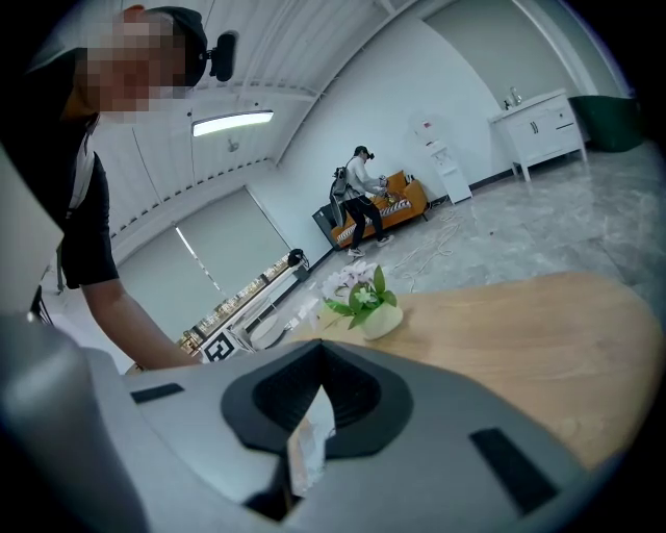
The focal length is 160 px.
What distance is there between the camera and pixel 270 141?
274.2 centimetres

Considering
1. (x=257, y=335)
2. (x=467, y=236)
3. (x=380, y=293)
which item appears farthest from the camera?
(x=257, y=335)

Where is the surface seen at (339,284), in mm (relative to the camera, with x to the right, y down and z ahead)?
(33, 46, 398)

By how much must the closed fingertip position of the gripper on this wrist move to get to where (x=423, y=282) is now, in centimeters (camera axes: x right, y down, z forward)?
(75.0, 7.1, 99.3)

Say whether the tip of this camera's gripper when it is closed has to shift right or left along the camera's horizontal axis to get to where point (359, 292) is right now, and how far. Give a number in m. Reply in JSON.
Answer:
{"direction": "right", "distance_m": 0.078}

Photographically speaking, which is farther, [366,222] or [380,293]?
[366,222]

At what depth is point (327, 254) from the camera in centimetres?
405.5

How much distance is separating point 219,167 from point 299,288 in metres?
2.975

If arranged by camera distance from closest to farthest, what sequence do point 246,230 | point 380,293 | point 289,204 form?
point 380,293 → point 246,230 → point 289,204

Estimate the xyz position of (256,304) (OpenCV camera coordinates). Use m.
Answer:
(-1.381, 0.747, 2.903)

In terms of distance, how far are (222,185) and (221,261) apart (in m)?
1.625

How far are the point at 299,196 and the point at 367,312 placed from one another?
405.2cm

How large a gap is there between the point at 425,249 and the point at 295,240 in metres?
2.829

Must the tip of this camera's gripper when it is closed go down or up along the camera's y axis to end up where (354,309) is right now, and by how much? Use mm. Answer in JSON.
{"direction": "down", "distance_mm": 49}

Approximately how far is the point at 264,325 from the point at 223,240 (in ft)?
6.753

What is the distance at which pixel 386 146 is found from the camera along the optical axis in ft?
6.789

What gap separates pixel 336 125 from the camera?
2.264 m

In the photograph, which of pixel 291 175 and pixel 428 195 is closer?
pixel 428 195

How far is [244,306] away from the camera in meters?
2.918

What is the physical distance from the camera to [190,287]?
239.2cm

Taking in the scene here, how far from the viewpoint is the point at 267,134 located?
8.256 ft

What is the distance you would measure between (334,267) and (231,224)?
7.654 ft

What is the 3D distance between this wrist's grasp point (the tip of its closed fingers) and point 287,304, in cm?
287.7

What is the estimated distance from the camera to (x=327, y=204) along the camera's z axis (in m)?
3.499

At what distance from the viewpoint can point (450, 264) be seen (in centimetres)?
102.7

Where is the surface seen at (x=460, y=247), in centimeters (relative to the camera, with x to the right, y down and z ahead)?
(112.5, -16.3, 108.4)

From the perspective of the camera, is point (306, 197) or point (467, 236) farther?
point (306, 197)
